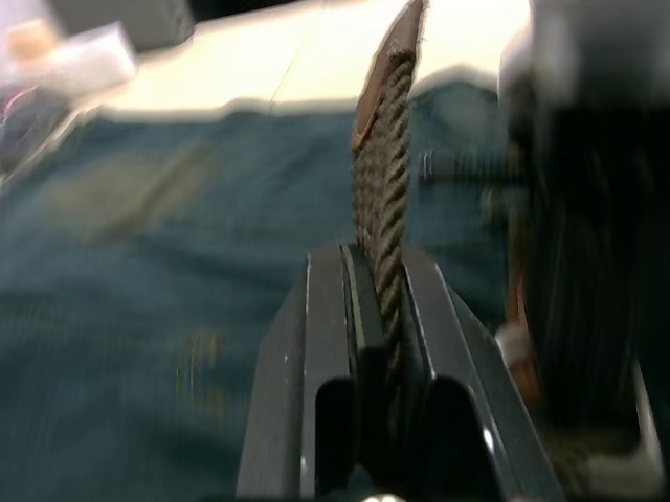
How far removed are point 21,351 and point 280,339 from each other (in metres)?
0.218

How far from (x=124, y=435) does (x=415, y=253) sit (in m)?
0.165

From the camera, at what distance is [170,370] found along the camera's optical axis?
0.633ft

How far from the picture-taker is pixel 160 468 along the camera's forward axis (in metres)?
0.164

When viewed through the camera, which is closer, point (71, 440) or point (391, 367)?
point (391, 367)

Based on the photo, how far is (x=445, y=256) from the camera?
213 millimetres

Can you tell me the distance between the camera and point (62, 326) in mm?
224

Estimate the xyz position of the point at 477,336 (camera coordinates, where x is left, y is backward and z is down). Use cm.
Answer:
(-2.2, -6.4, 1.3)

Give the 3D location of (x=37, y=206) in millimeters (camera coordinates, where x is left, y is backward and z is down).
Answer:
(255, -355, -36)

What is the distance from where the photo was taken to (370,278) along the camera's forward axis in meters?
0.074

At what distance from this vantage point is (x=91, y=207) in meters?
0.336

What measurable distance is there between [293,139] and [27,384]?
0.244 metres

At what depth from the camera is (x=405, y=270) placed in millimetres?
71

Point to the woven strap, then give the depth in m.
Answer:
(385, 189), 0.078 m

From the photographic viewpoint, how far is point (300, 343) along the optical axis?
62 mm

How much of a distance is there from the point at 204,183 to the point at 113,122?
21.0 cm

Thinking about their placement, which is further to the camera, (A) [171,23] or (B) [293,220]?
(A) [171,23]

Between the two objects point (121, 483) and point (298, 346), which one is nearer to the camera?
point (298, 346)
